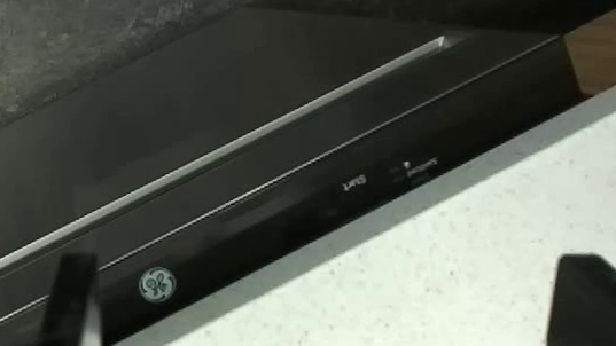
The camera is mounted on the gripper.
Q: Depth estimate for the spot at (455, 56), please.
A: Its depth is about 57.2 centimeters.
Q: How much farther from the camera is the spot at (266, 165) than the spot at (67, 321)?
A: That's about 39.9 centimeters.
Q: Does the spot at (375, 314) appear deeper in the image than the spot at (173, 164)? Return a boolean.
A: False
Q: Estimate the true distance between the spot at (266, 165) and the spot at (455, 56).
A: I get 14.7 centimeters.
Q: I want to know how far the spot at (173, 164) is from the spot at (67, 321).
A: Close to 48.5 centimeters.
